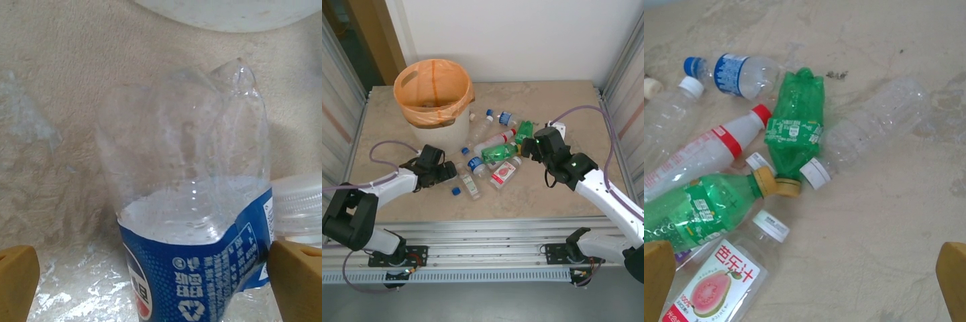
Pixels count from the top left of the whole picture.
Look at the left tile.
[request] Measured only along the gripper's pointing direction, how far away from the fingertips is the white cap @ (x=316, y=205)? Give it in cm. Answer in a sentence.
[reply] The approach-axis offset between the TCP and the white cap @ (x=316, y=205) is 1.9 cm.
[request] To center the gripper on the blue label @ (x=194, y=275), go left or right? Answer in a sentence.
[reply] In the photo, the blue label @ (x=194, y=275) is found to the right of the gripper.
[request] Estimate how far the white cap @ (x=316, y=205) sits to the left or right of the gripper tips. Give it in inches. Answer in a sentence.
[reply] The lateral offset of the white cap @ (x=316, y=205) from the gripper fingertips is 2.7 in right.
